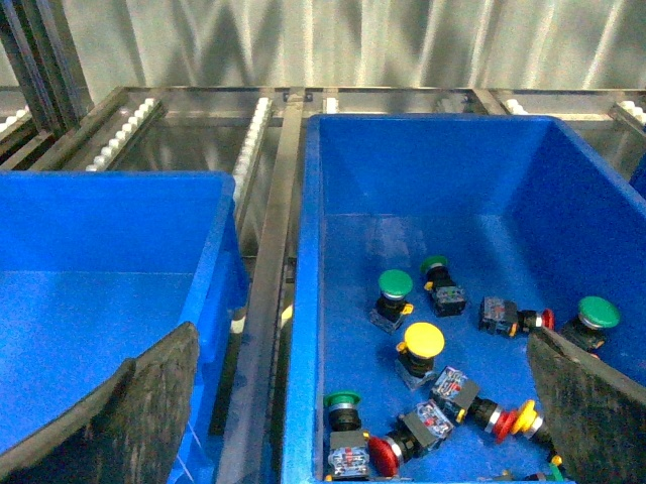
Input: If a horizontal line sweeps down the photo from its top edge, which would it touch first, the rail seen at (267, 261) or the yellow button seen at (424, 340)?
Output: the rail
Input: Viewing the camera frame correctly, on which side of the gripper is the rail seen at (267, 261), left or right?
Output: left
Input: Would a rightward sideways sweep of the gripper, in the camera's view, be the direction that could clip the yellow button seen at (424, 340)?
Output: yes
Input: In a Cartesian frame with y pointing up over the image, would subtracting the y of the yellow button seen at (424, 340) from the y of the rail seen at (267, 261) give a negative or positive number?
Output: positive
Input: To get the yellow button seen at (424, 340) out of the picture by the shortest sideways route, do I slide it right or left?
Output: right
Input: From the wrist camera's view, if the gripper slides right, is it moving away from or toward the rail seen at (267, 261)?
Output: away from
